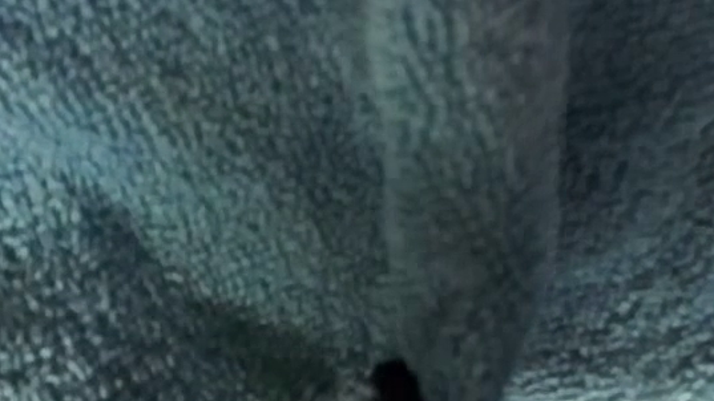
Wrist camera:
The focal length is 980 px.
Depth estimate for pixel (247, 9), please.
141 mm

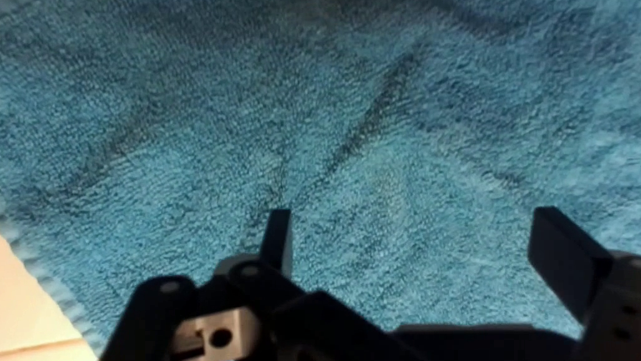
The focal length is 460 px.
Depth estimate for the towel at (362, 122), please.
190 mm

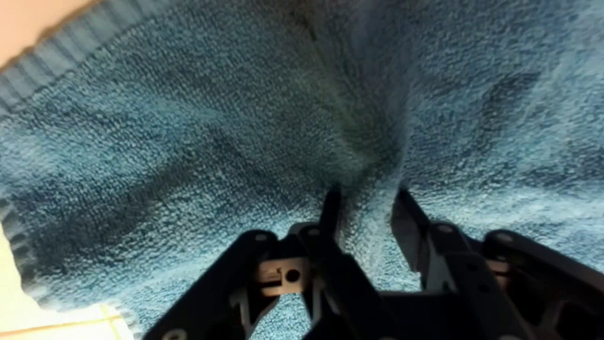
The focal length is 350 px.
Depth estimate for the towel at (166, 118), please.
142 mm

